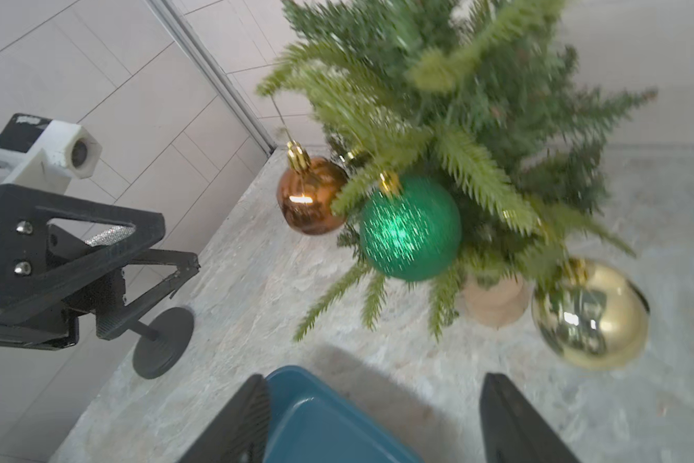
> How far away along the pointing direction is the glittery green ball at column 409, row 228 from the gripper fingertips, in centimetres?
9.2 cm
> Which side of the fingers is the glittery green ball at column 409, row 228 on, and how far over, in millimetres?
17 mm right
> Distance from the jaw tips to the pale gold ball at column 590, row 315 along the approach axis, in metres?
0.078 m
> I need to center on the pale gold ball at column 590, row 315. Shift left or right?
right
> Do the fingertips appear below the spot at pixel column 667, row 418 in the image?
no
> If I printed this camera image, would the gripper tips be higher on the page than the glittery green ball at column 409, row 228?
no
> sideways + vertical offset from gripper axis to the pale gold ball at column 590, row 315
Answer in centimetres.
11.5 cm right, 5.3 cm down
